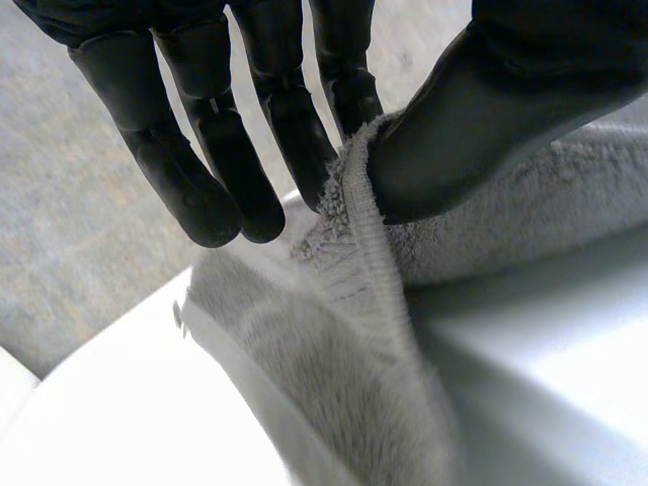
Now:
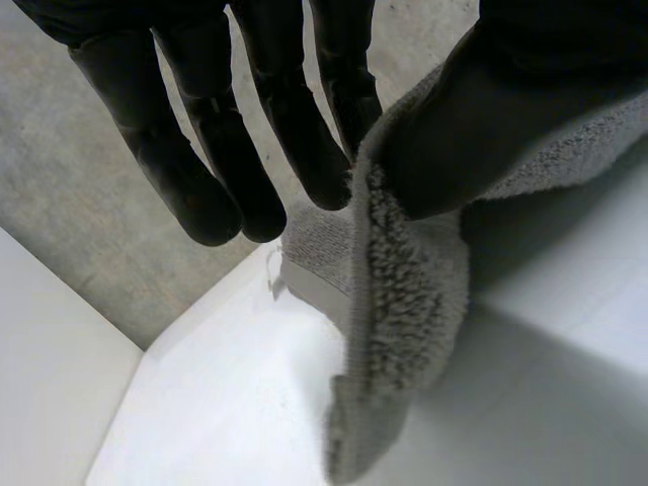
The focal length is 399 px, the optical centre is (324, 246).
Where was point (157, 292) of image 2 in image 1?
[63, 315]
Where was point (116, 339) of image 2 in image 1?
[8, 367]
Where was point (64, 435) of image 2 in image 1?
out of view
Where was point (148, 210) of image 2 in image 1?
[60, 227]
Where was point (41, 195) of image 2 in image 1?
out of view
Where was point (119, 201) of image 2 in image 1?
[27, 216]
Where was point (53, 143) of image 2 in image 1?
out of view
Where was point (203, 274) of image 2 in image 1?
[117, 299]
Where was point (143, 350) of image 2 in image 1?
[39, 379]
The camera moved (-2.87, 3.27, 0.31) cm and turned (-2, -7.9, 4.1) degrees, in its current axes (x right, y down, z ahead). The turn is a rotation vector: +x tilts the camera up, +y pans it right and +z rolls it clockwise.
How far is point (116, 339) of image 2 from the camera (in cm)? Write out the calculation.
Match in image 1: (8, 367)
Lens distortion: small
With the camera's turn undone = (8, 367) rotated by (2, 7.9, -4.1) degrees = (99, 360)
Shift in y = 360 − 339 = 21 px
Pixels from centre = 360 − 246 = 114 px
Depth = (focal length × move down − pixels from centre × move ahead) ÷ shift = (399 × 3.27 − 114 × 0.31) ÷ 21 = (1304.73 − 35.34) ÷ 21 = 1269.39 ÷ 21 = 60.4 cm
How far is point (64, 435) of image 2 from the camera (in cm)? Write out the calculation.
Match in image 1: out of view, so can't triangulate
Depth ≈ 39.0 cm
